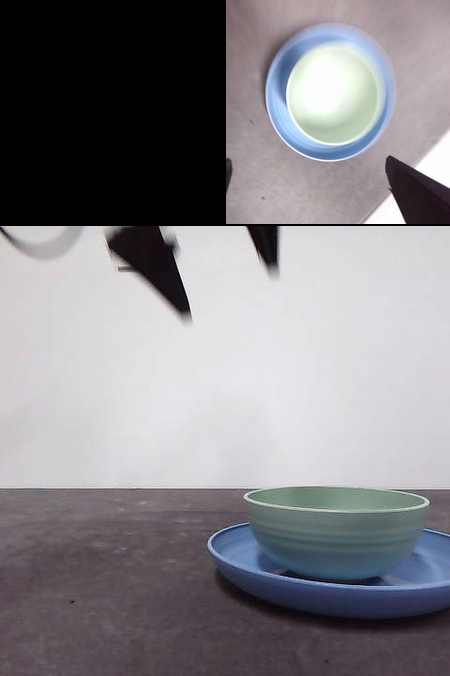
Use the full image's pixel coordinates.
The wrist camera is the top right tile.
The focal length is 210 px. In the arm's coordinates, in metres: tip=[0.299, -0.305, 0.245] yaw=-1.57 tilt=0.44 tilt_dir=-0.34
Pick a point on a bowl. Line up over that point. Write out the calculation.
Bowl: pixel (332, 95)
Spot straight below the gripper: (290, 138)
Offset right in the picture ≈ 0.068 m
Offset up in the picture ≈ 0.069 m
Picture right, in the arm's axes = (cos(yaw), sin(yaw)) = (cos(-1.57), sin(-1.57)) = (0.001, -1.000)
Picture up, in the arm's axes = (-sin(yaw), cos(yaw)) = (1.000, 0.001)
Move = offset right × picture right + offset up × picture up = 0.068 × (0.001, -1.000) + 0.069 × (1.000, 0.001) = (0.069, -0.068) m
New position = tip + move = (0.299, -0.305) + (0.069, -0.068) = (0.368, -0.373) m
Distance to move = √(0.069² + (-0.068)²) = 0.097 m
Lined up before the move (within 0.02 m)? 0.097 ≥ 0.02, so no
